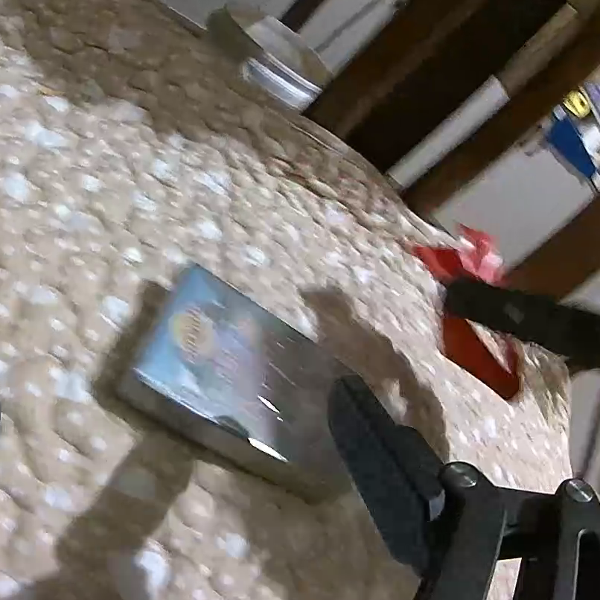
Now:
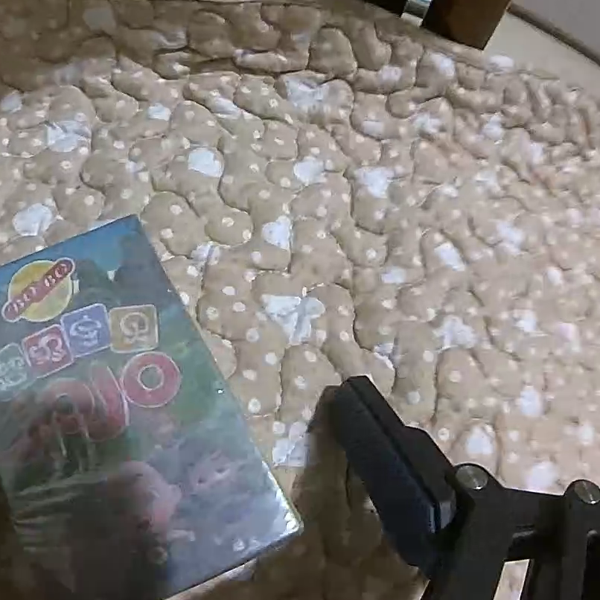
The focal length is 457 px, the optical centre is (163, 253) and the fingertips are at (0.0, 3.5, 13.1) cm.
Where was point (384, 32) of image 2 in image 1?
[383, 195]
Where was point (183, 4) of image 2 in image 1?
[304, 136]
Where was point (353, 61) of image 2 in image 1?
[362, 206]
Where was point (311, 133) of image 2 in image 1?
[333, 238]
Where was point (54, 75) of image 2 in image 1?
[212, 139]
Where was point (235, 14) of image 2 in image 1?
[328, 157]
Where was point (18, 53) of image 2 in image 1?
[194, 111]
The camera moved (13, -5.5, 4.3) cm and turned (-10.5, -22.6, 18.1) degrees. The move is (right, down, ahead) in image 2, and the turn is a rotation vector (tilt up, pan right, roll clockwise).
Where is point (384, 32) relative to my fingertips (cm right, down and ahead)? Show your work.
Same point in image 1: (383, 195)
Lens distortion: noticeable, but triangulation still works here
With the camera's turn undone = (383, 195) rotated by (10.5, 22.6, -18.1) degrees = (638, -62)
Disparity in x = 638 - 384 = 254 px
Pixels from centre = 638 - 163 = 475 px
Depth = (focal length × move right - pixels from centre × move ahead) / disparity = (457 × 13 - 475 × 4.3) / 254 = (5941 - 2042.5) / 254 = 3898.5 / 254 = 15.3 cm
Right of the camera ≈ 8.8 cm
Down from the camera ≈ -8.9 cm
Offset = (right, down, depth) - fingertips = (8.8, -8.9, 15.3) - (0.0, 3.5, 13.1) = (8.8, -12.4, 2.2) cm
Between the fingers? no
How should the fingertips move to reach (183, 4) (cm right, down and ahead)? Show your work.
Same point in image 1: (304, 136)
Lens distortion: noticeable, but triangulation still works here
With the camera's turn undone = (304, 136) rotated by (10.5, 22.6, -18.1) degrees = (485, -84)
Disparity in x = 485 - 183 = 302 px
Pixels from centre = 485 - 163 = 322 px
Depth = (focal length × move right - pixels from centre × move ahead) / disparity = (457 × 13 - 322 × 4.3) / 302 = (5941 - 1384.6) / 302 = 4556.4 / 302 = 15.1 cm
Right of the camera ≈ 0.7 cm
Down from the camera ≈ -9.2 cm
Offset = (right, down, depth) - fingertips = (0.7, -9.2, 15.1) - (0.0, 3.5, 13.1) = (0.7, -12.7, 2.0) cm
Between the fingers? no
